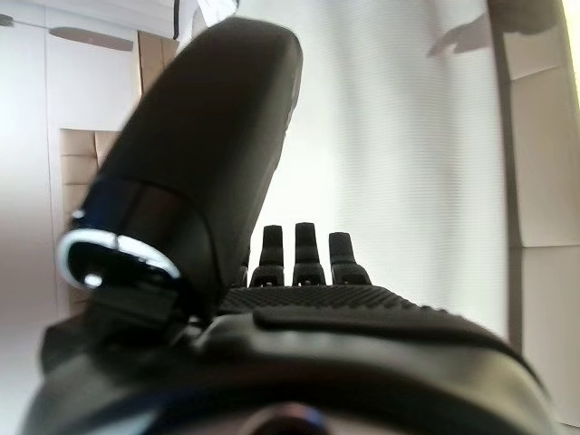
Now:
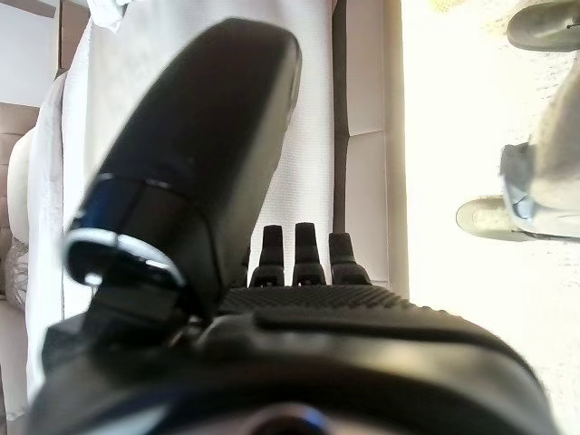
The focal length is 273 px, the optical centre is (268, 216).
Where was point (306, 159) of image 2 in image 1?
[480, 106]
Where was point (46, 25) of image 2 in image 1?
[129, 57]
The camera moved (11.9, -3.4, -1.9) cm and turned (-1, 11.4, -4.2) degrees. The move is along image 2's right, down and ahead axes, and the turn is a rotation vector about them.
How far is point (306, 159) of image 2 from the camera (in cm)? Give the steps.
Same point in image 1: (480, 106)
Lens distortion: small
With the camera's turn undone = (480, 106) rotated by (1, -11.4, 4.2) degrees = (411, 126)
Parallax in x = 411 - 306 = 105 px
Pixels from centre = 411 - 268 = 143 px
Depth = (focal length × move right - pixels from centre × move ahead) / parallax = (273 × 11.9 - 143 × (-1.9)) / 105 = (3248.7 - (-271.7)) / 105 = 3520.4 / 105 = 33.5 cm
